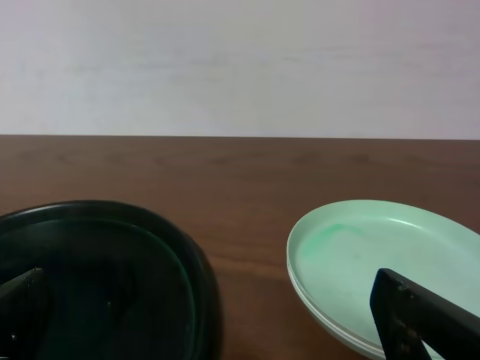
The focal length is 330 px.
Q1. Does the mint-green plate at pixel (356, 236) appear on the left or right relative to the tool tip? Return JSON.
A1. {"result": "right"}

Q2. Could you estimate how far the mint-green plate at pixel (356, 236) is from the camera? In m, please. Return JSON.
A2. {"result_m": 0.337}

